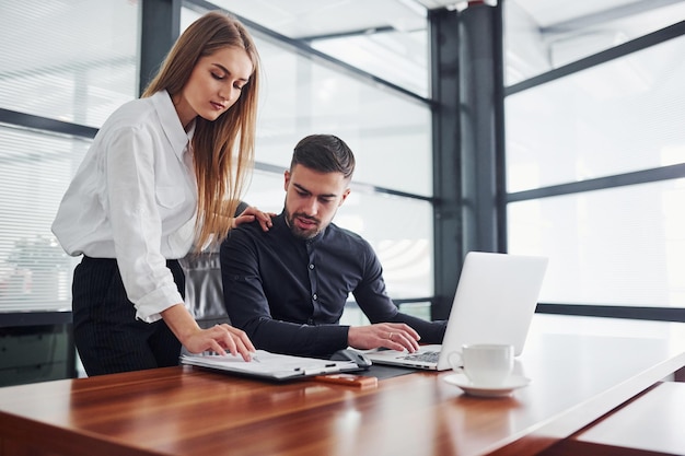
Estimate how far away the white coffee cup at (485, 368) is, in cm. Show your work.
Edges: (448, 360), (514, 360)
Real size ~ 11.0 cm
Size in pixels = 514 - 448 = 66 px
Focal length ~ 610 px
Depth = focal length * real size / size in pixels = 610 * 11.0 / 66 = 101.7 cm
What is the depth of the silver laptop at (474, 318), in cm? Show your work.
Edges: (364, 352), (521, 352)
Real size ~ 34.3 cm
Size in pixels = 521 - 364 = 157 px
Depth = focal length * real size / size in pixels = 610 * 34.3 / 157 = 133.3 cm
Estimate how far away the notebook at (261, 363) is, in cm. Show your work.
Edges: (182, 354), (347, 373)
Real size ~ 32.0 cm
Size in pixels = sqrt((347 - 182)**2 + (373 - 354)**2) = 166 px
Depth = focal length * real size / size in pixels = 610 * 32.0 / 166 = 117.6 cm
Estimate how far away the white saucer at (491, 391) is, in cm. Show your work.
Edges: (443, 379), (529, 381)
Real size ~ 14.2 cm
Size in pixels = sqrt((529 - 443)**2 + (381 - 379)**2) = 86 px
Depth = focal length * real size / size in pixels = 610 * 14.2 / 86 = 100.7 cm
